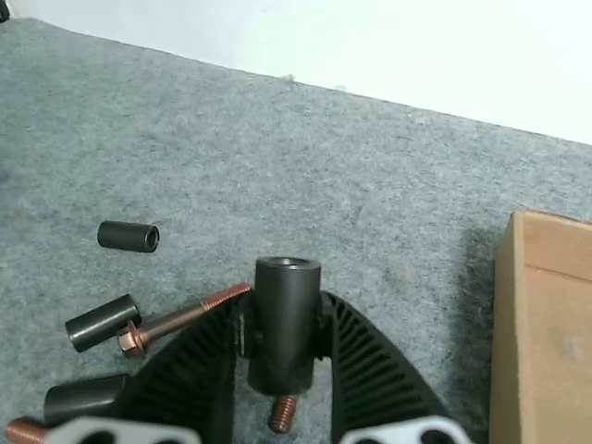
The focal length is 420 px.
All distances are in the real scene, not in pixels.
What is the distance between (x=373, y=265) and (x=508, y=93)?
0.785 feet

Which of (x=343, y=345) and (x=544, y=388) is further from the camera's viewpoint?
(x=544, y=388)

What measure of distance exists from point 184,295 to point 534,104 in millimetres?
347

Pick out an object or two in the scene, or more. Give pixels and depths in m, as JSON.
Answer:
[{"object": "upright sleeve", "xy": [285, 324], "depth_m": 0.117}]

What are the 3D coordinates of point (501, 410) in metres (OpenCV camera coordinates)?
(0.081, 0.078, 0.174)

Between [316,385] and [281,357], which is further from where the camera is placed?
[316,385]

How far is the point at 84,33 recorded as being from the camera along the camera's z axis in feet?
1.782

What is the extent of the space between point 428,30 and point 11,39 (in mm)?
503

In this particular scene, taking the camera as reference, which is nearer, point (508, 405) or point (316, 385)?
point (508, 405)

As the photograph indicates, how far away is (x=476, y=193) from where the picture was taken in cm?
32.2

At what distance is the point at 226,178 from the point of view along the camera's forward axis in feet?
1.072

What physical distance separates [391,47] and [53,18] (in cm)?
45.0

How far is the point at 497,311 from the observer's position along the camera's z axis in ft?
0.745

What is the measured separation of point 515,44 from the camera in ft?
1.186

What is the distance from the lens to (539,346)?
0.727ft

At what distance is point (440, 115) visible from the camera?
41.3 cm

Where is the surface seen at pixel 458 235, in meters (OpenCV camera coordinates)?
(0.104, 0.009, 0.286)

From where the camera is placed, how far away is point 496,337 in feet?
0.711
